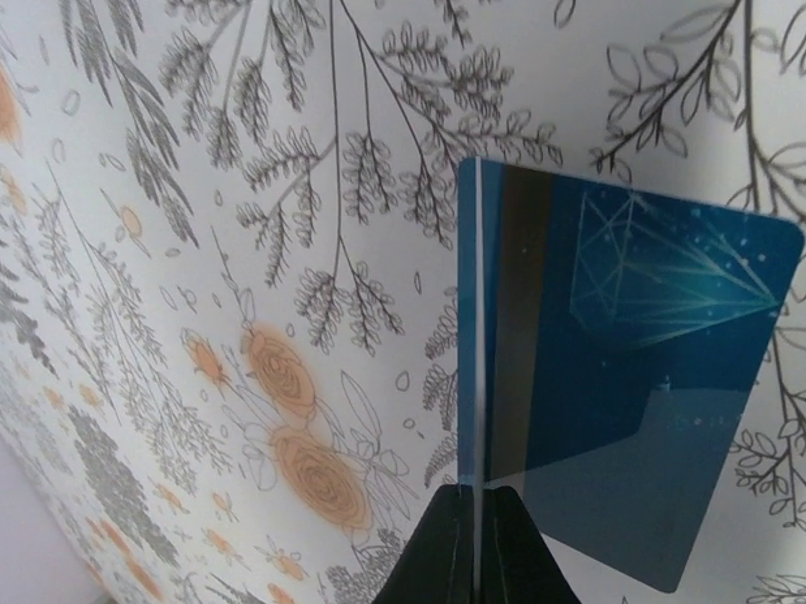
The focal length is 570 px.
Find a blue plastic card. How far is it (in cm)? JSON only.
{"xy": [625, 283], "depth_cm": 9.0}
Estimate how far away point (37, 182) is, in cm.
19.0
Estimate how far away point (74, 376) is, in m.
0.270
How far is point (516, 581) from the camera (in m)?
0.061
